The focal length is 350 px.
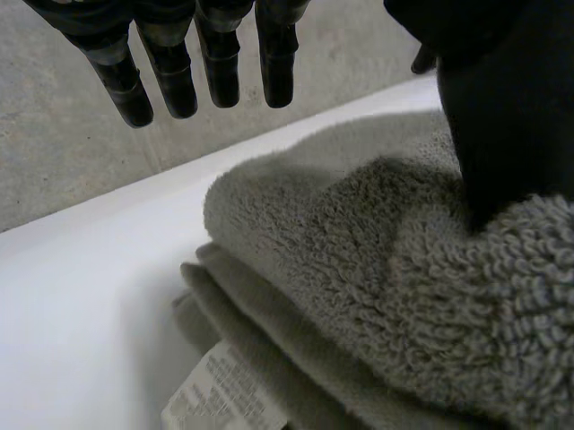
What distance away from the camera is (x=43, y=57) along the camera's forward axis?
0.496 m

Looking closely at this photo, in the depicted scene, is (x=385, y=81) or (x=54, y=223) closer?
(x=54, y=223)

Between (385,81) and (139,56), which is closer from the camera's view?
(139,56)

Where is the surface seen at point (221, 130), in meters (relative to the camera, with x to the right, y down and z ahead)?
(-0.121, -0.159, 0.639)

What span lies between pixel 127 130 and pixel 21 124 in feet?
0.459

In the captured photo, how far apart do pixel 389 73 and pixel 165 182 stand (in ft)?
1.771

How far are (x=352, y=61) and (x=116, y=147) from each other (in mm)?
495

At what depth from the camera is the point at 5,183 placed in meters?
0.510

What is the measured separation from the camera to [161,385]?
259 mm

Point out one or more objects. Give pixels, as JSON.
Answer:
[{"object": "small white printed label", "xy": [223, 394]}]

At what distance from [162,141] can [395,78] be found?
53.2 cm

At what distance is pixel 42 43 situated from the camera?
1.617ft

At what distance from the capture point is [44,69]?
19.68 inches

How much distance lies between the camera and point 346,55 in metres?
0.723

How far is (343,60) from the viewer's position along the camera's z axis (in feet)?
2.370

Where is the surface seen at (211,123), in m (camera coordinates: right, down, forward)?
(-0.137, -0.169, 0.627)

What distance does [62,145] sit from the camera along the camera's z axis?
0.531 m
